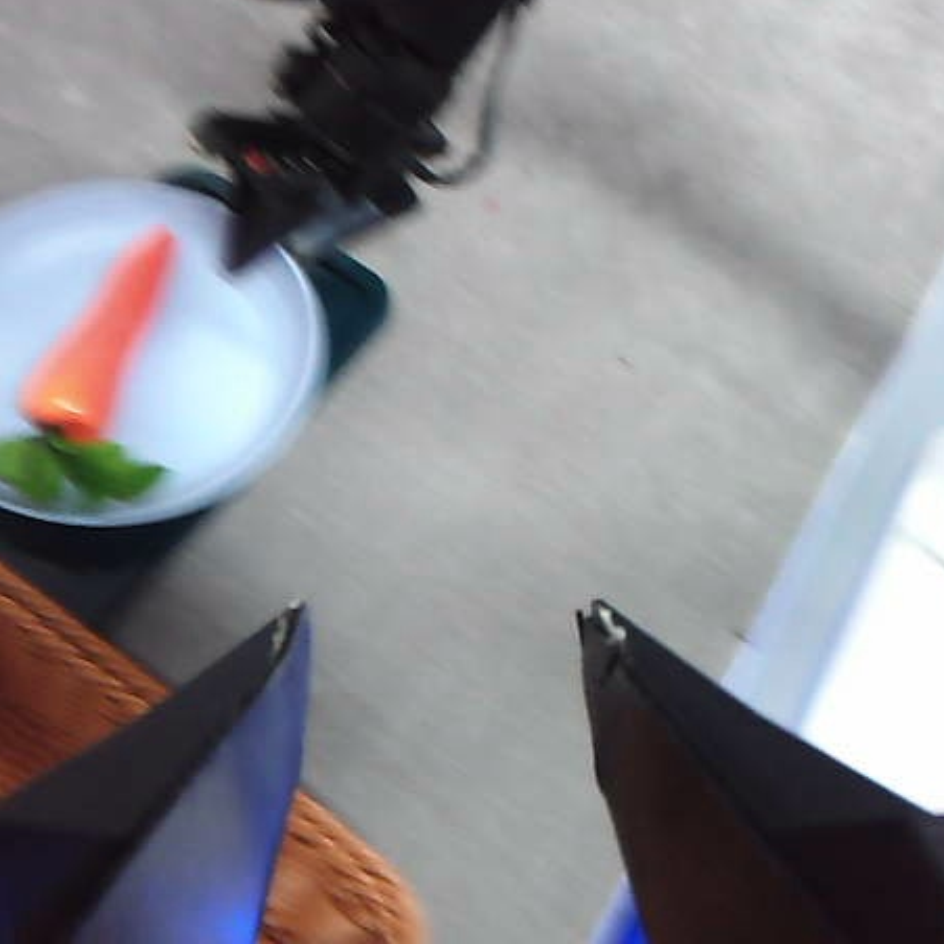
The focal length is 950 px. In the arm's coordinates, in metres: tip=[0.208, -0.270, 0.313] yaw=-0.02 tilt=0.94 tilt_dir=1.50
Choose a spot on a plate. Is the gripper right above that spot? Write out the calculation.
Plate: pixel (214, 388)
Where the gripper would land: (401, 902)
Error right in the image ~ -0.104 m
Error up in the image ~ 0.246 m
Image right, in the arm's axes = (cos(yaw), sin(yaw)) = (cos(-0.02), sin(-0.02)) = (1.000, -0.020)
Image up, in the arm's axes = (-sin(yaw), cos(yaw)) = (0.020, 1.000)
Move = error right * image right + error up * image up = -0.104 * (1.000, -0.020) + 0.246 * (0.020, 1.000) = (-0.099, 0.248) m
Goal = tip + move = (0.208, -0.270) + (-0.099, 0.248) = (0.109, -0.022) m
Length of the move = sqrt((-0.099)**2 + 0.248**2) = 0.267 m
Lined up (within 0.02 m)? 0.267 >= 0.02, so no
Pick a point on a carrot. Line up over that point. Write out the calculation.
Carrot: pixel (101, 335)
Where the gripper would land: (401, 902)
Error right in the image ~ -0.160 m
Error up in the image ~ 0.261 m
Image right, in the arm's axes = (cos(yaw), sin(yaw)) = (cos(-0.02), sin(-0.02)) = (1.000, -0.020)
Image up, in the arm's axes = (-sin(yaw), cos(yaw)) = (0.020, 1.000)
Move = error right * image right + error up * image up = -0.160 * (1.000, -0.020) + 0.261 * (0.020, 1.000) = (-0.155, 0.264) m
Goal = tip + move = (0.208, -0.270) + (-0.155, 0.264) = (0.053, -0.006) m
Length of the move = sqrt((-0.155)**2 + 0.264**2) = 0.306 m
Already lined up (within 0.02 m)? 0.306 >= 0.02, so no
